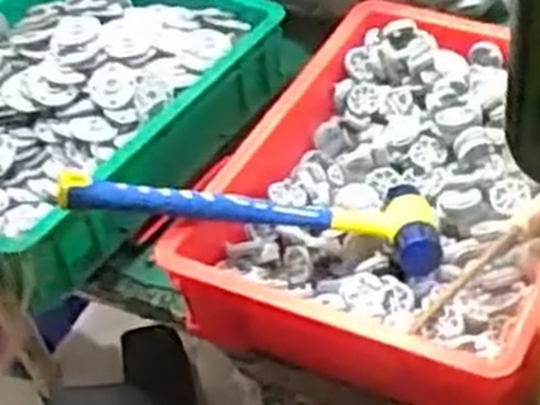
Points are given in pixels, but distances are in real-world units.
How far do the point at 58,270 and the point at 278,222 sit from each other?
0.637ft

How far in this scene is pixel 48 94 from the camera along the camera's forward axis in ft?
2.919

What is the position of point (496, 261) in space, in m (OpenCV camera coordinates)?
(0.161, 0.042, 0.693)

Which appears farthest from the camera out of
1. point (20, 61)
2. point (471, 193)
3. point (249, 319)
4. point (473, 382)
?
point (20, 61)

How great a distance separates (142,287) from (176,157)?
0.115 meters

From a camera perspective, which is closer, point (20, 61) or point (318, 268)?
point (318, 268)

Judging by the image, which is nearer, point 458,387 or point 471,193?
point 458,387

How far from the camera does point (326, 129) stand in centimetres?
84.9

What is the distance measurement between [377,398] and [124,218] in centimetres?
26.4

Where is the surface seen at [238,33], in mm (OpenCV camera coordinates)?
(-27, -149, 894)

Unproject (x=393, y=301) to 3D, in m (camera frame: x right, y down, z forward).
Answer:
(0.088, 0.070, 0.693)

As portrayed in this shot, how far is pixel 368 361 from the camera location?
2.114ft

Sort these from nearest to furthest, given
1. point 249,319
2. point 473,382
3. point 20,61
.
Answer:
1. point 473,382
2. point 249,319
3. point 20,61

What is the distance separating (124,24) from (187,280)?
1.024 feet

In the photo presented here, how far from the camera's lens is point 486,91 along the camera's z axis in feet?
2.593

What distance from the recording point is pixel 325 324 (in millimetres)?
636

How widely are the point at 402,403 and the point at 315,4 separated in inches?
17.11

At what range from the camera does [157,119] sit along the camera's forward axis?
81.4 centimetres

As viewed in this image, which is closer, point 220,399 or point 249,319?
point 249,319

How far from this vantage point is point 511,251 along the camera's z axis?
692 mm

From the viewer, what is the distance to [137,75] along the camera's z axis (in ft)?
2.871

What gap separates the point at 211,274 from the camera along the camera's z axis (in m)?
0.683

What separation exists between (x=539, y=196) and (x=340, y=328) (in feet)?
0.624
